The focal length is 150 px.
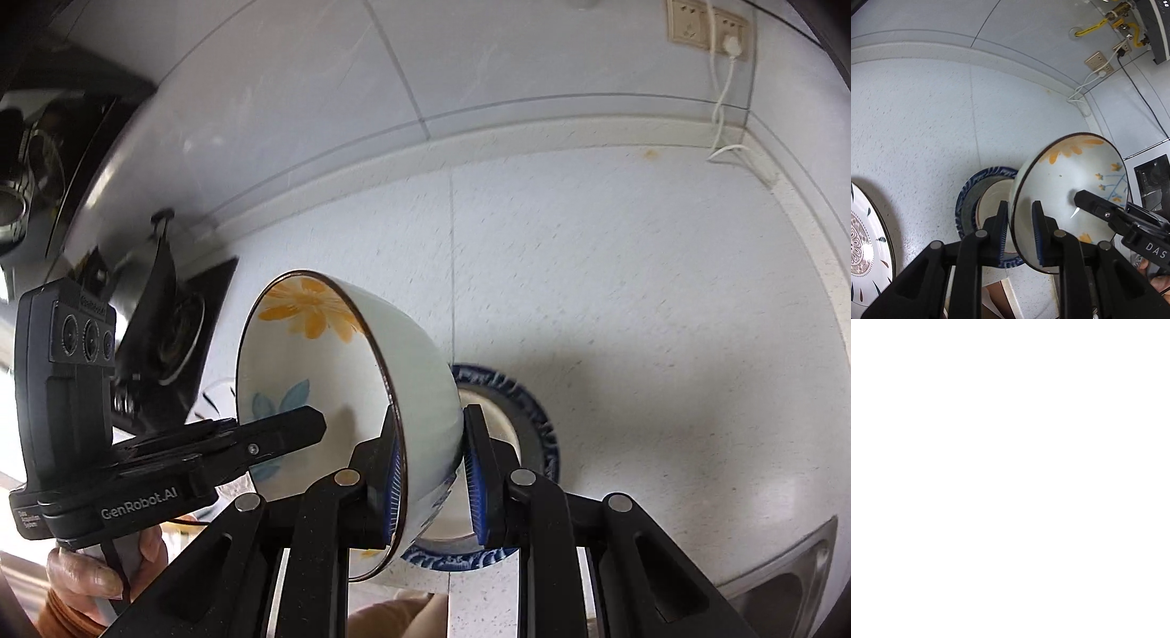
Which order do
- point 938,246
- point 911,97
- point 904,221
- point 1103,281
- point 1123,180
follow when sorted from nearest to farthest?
point 1103,281 < point 938,246 < point 1123,180 < point 904,221 < point 911,97

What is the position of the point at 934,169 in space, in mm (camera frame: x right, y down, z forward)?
(-153, 20, 277)

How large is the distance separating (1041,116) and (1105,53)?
1.427ft

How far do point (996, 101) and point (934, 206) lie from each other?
336mm

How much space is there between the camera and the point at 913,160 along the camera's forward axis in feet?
0.850

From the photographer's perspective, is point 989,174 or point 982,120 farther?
point 982,120

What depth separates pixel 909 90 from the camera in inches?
11.62

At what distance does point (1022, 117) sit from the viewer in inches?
18.14

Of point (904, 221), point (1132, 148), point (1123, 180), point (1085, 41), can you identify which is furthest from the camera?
point (1132, 148)

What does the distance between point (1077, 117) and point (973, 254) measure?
0.769m

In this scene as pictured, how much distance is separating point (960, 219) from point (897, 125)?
0.245 meters

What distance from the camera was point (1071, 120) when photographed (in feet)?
2.082

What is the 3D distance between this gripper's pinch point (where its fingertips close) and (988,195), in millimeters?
115

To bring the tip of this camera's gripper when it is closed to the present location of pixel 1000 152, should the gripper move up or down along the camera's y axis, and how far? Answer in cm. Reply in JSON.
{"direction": "up", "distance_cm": 5.6}

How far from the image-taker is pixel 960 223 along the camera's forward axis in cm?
21.6

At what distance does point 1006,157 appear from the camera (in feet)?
1.234

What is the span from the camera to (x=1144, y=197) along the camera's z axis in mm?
459

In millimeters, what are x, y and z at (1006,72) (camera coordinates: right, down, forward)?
(-22, -334, 512)

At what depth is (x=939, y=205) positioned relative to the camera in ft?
0.843

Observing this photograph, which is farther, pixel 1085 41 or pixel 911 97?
pixel 1085 41

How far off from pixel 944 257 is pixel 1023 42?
57.4 centimetres

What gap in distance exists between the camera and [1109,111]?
24.34 inches

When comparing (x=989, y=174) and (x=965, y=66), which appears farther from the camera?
(x=965, y=66)

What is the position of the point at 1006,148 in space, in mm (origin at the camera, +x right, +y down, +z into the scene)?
(-11, -29, 387)

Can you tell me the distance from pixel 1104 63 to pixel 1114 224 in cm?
70.6

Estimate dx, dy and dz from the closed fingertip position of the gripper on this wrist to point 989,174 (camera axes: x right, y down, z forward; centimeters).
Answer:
(-5.0, -1.1, 15.2)

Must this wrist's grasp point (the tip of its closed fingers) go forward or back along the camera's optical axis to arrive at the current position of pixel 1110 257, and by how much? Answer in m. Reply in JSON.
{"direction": "back", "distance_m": 0.079}
